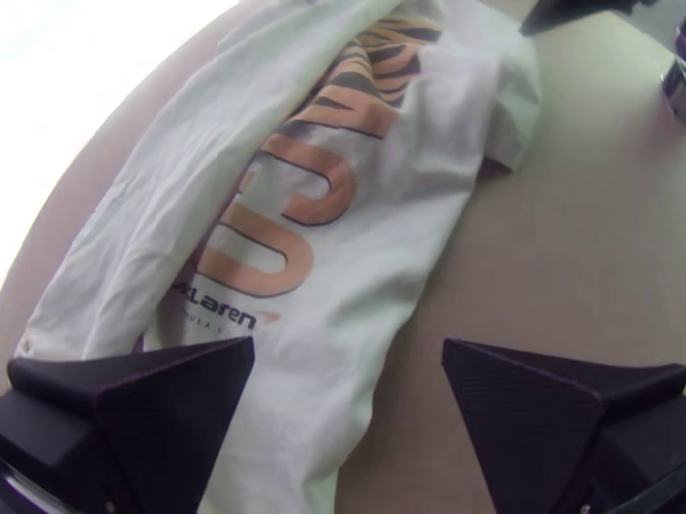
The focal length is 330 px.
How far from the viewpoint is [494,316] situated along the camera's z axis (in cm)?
18.0

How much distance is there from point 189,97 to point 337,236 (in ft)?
0.66

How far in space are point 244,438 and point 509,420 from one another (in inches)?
6.05

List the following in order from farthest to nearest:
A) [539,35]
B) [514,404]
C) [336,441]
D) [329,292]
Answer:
[539,35], [329,292], [336,441], [514,404]

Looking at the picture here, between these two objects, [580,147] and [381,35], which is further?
[381,35]

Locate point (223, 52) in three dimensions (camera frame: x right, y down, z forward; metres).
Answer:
(-0.117, -0.200, 0.261)

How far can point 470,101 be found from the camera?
0.630ft

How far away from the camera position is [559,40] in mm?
285

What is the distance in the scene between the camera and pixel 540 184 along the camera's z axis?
0.21 meters

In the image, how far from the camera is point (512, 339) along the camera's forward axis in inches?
6.83

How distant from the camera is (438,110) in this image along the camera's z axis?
0.20m

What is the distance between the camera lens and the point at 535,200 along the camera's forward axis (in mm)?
205

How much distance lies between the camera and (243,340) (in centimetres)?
10.0

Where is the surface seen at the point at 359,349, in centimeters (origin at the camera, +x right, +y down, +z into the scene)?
(0.8, 4.7, 16.1)

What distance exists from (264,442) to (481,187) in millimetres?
214

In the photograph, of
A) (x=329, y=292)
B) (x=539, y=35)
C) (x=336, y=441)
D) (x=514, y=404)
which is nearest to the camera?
(x=514, y=404)

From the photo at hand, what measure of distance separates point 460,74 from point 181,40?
0.41m

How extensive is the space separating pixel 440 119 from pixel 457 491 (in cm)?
23.3

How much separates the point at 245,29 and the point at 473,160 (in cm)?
25.6

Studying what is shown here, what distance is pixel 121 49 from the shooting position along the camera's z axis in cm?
35.9

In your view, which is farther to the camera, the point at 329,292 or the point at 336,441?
the point at 329,292

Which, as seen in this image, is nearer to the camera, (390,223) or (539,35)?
(390,223)

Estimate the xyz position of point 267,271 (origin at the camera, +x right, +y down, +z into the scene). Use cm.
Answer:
(-4.7, 0.9, 19.9)
